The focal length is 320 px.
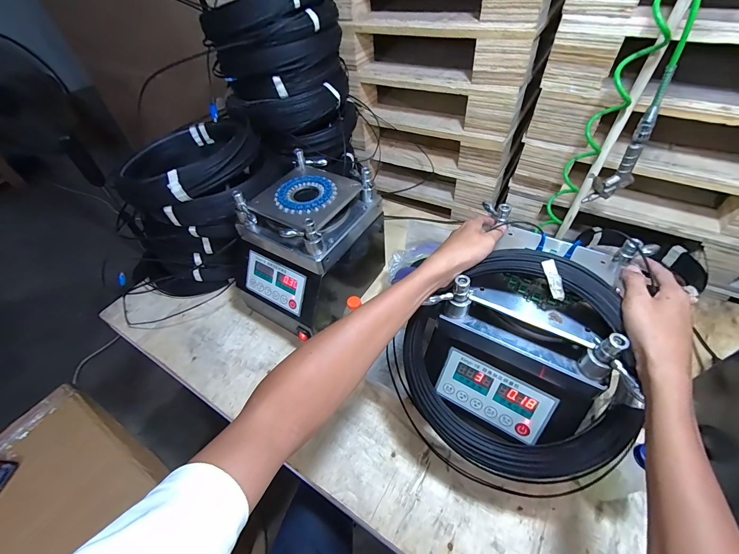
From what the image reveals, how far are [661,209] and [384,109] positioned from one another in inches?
32.16

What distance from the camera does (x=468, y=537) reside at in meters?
0.474

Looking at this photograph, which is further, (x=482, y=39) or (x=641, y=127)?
(x=482, y=39)

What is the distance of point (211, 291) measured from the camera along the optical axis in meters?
0.832

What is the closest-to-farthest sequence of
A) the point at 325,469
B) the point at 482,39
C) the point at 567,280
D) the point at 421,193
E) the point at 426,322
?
the point at 567,280 < the point at 426,322 < the point at 325,469 < the point at 482,39 < the point at 421,193

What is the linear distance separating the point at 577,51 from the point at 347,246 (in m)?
0.608

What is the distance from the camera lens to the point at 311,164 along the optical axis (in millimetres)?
719

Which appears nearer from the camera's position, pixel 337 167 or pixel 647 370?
pixel 647 370

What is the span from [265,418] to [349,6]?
990 mm

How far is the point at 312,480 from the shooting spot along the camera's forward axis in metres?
0.536

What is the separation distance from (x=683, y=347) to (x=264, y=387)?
1.361 ft

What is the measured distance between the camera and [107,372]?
1.487 meters

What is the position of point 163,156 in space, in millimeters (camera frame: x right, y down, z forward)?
(-528, -309, 813)

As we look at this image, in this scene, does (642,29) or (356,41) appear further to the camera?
(356,41)

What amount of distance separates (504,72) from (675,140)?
45.1 cm

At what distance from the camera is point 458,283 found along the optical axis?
415 mm

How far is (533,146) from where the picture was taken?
801 millimetres

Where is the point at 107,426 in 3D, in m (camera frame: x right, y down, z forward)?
(-0.630, 0.360, 0.762)

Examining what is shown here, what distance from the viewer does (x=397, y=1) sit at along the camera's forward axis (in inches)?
41.42

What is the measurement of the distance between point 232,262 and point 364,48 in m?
0.731

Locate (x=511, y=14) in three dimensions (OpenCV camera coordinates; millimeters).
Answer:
(301, -554, 670)

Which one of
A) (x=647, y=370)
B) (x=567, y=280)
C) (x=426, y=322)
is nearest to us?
(x=647, y=370)

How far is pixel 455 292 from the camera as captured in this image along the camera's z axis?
425 millimetres
